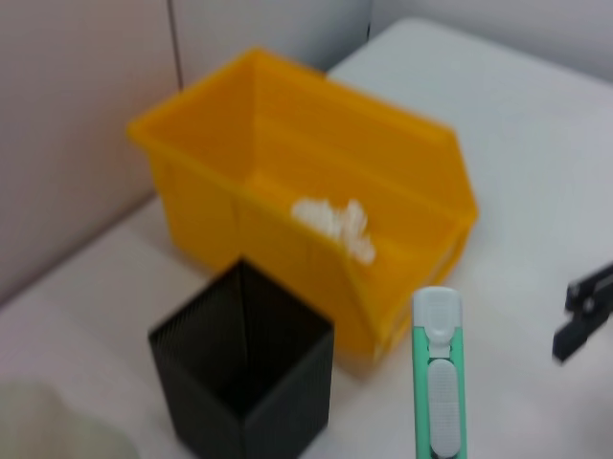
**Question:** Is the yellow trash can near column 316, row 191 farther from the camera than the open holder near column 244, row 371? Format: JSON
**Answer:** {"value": true}

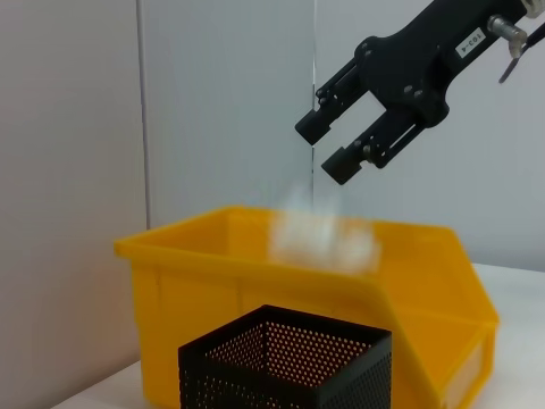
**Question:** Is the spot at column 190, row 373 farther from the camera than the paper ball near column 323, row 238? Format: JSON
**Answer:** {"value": false}

